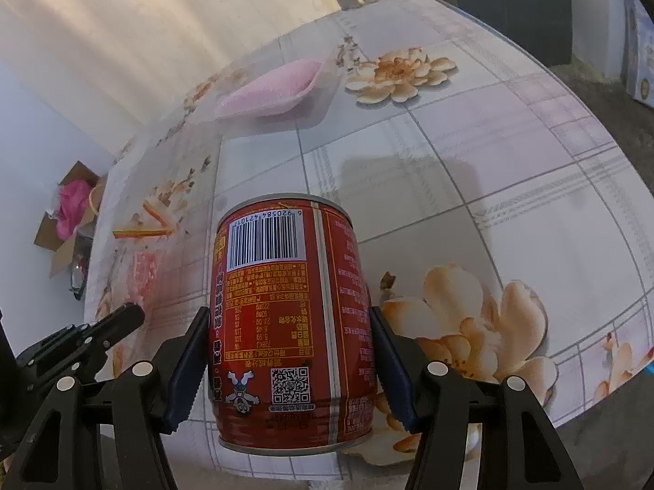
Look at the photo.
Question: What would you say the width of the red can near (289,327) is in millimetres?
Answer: The red can near (289,327) is approximately 57 mm in width.

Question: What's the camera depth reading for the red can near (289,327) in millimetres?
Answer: The red can near (289,327) sits 85 mm from the camera.

